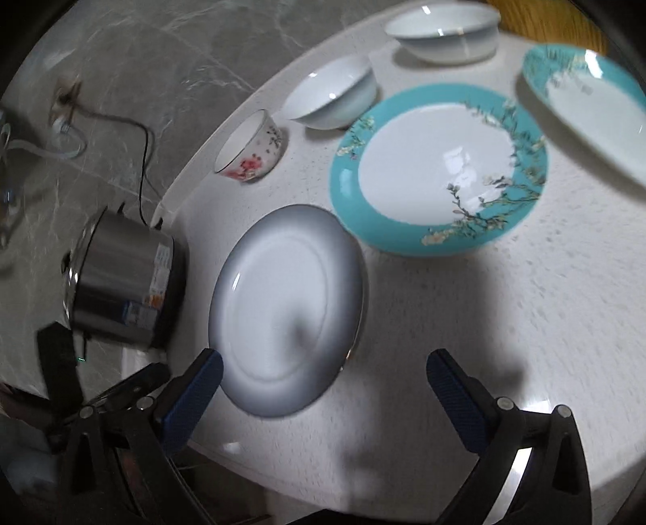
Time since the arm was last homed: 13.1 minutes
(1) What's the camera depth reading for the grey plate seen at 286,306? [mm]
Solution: 237 mm
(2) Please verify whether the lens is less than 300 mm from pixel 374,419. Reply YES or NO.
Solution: YES
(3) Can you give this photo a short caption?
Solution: Plates and bowls on a speckled countertop
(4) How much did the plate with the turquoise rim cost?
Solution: I can't tell its price from a photo.
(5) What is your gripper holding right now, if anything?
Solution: Nothing, it's open and empty
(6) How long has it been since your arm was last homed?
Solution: It has been 13.1 minutes since my arm was last homed.
